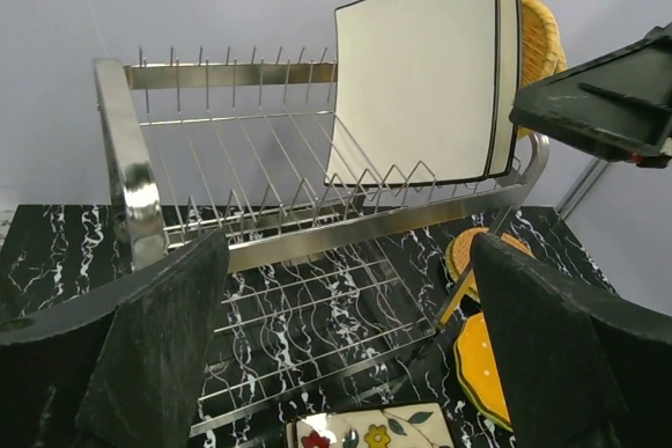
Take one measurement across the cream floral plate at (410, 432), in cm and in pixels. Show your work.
Actual span ≈ 21.7 cm
Edges: (286, 431), (449, 431)
Apparent span = 449 − 286 = 163 px
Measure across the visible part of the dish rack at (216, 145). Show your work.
Actual span ≈ 49.0 cm
Edges: (280, 50), (394, 356)
Apparent span = √((394 − 280)² + (356 − 50)²) = 327 px
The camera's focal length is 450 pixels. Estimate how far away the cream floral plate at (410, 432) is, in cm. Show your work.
Depth = focal length × actual span / apparent span = 450 × 21.7 / 163 = 59.9 cm
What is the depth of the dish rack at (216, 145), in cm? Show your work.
Depth = focal length × actual span / apparent span = 450 × 49.0 / 327 = 67.4 cm
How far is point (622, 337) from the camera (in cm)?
6.7
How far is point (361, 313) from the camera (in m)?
0.739
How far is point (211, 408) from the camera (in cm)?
57.4
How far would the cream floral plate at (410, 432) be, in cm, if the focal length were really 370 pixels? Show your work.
Depth = focal length × actual span / apparent span = 370 × 21.7 / 163 = 49.3 cm
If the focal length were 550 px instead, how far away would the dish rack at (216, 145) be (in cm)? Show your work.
Depth = focal length × actual span / apparent span = 550 × 49.0 / 327 = 82.4 cm
